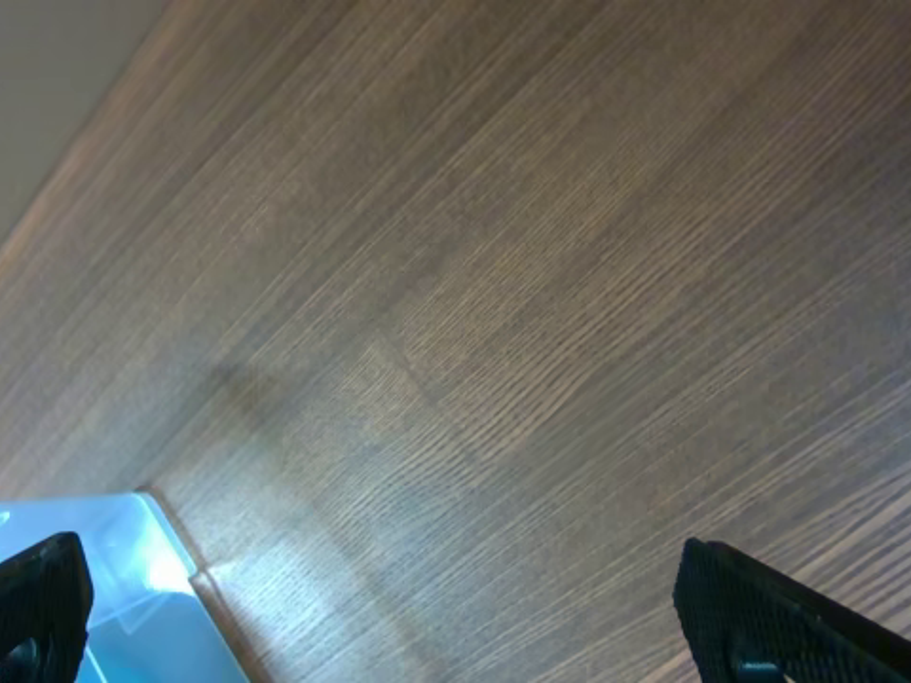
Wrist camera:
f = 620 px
Query: From the jaws, how far left or right is the container at (158, 644)? A rough figure will do.
Result: 0.13 meters left
Query: Based on the wrist camera, what up or down move of the end effector aligns it with the container at (158, 644)? A rough figure will do.
Result: 0.22 meters down
Query: What's the forward offset of the container at (158, 644) from the fingertips along the tool axis? A rough figure will do.
Result: 0.17 meters
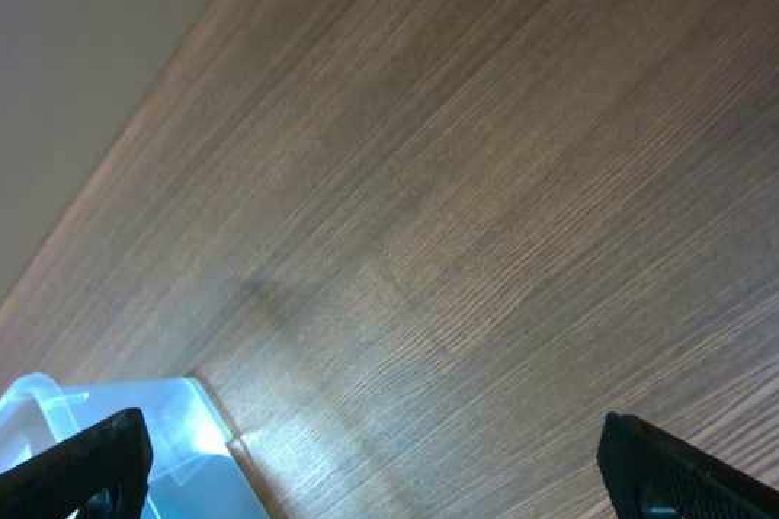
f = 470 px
Query: From the jaws, how far left or right is the container at (198, 486)? A rough figure will do.
Result: 0.14 meters left
Query: Based on the wrist camera, what up or down move of the end effector aligns it with the container at (198, 486)? A rough figure will do.
Result: 0.22 meters down
Query: What's the forward offset of the container at (198, 486) from the fingertips along the tool axis? A rough figure will do.
Result: 0.17 meters
